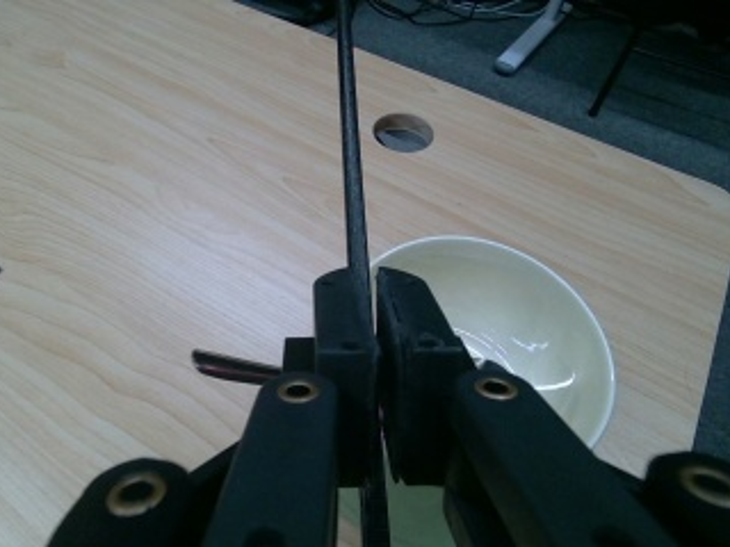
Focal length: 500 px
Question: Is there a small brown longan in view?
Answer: No

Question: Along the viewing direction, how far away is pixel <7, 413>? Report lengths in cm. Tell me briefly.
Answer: Maybe 24.9 cm.

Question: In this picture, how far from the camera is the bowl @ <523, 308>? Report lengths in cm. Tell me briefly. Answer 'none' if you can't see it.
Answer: 26.4 cm or so.

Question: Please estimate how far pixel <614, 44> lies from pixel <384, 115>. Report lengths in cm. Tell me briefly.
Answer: Roughly 165.6 cm.

